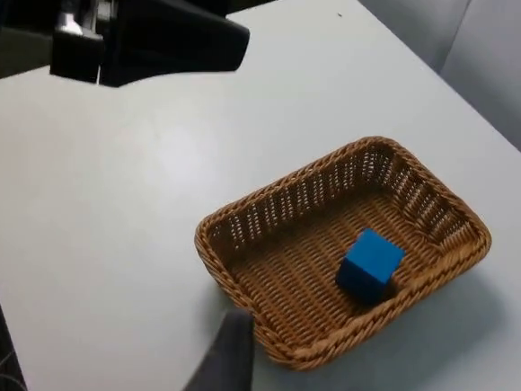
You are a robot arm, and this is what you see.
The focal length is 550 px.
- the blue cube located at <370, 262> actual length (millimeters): 74
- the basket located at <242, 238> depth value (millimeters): 642
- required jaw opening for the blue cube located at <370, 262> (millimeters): 52
